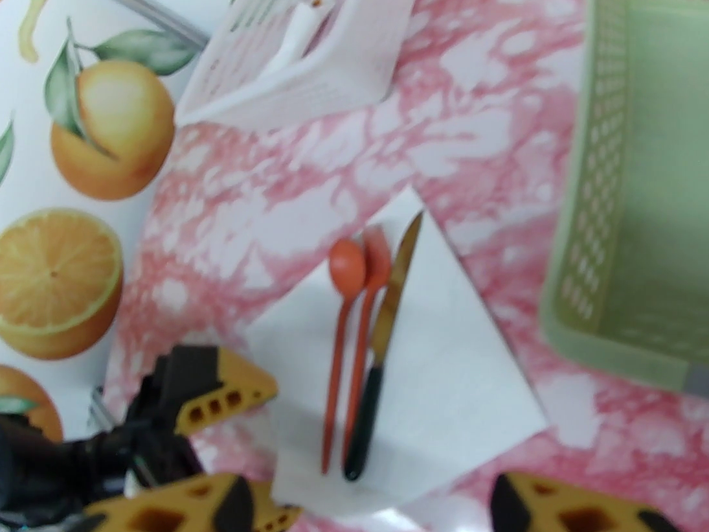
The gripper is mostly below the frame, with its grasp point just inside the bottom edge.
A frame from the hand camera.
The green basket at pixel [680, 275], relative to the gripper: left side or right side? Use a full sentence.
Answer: The lateral correction needed for the green basket at pixel [680, 275] is to the right.
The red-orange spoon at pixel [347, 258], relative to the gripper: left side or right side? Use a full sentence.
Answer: The lateral correction needed for the red-orange spoon at pixel [347, 258] is to the left.
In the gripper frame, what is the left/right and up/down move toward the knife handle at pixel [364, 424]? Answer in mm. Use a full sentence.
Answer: The in-plane displacement from the gripper axis to the knife handle at pixel [364, 424] amounts to 8 millimetres to the left and 127 millimetres down.
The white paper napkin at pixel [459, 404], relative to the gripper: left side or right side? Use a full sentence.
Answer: The lateral correction needed for the white paper napkin at pixel [459, 404] is to the right.
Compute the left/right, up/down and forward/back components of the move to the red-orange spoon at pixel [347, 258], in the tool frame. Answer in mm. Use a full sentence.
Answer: Using the gripper's own axes, the move from the fingertips to the red-orange spoon at pixel [347, 258] is 20 millimetres to the left, 41 millimetres down and 230 millimetres forward.
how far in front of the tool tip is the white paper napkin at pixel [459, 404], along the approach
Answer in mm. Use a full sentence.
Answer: The remaining forward travel before the fingers are even with the white paper napkin at pixel [459, 404] is 135 millimetres.
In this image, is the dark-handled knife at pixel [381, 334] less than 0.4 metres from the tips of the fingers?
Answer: yes
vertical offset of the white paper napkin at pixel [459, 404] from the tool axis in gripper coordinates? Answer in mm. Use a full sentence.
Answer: For the arm to point straight at the white paper napkin at pixel [459, 404], its up/down shift in the tool frame is 95 millimetres down.
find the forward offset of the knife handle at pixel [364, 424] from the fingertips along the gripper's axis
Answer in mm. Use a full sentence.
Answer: Counting only the direction the gripper points, the knife handle at pixel [364, 424] is ahead of the jaw tips by 151 millimetres.
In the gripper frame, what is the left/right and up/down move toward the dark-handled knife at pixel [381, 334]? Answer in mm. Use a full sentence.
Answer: To line the gripper up with the dark-handled knife at pixel [381, 334] in its own frame, it should move 4 millimetres to the right and 81 millimetres down.
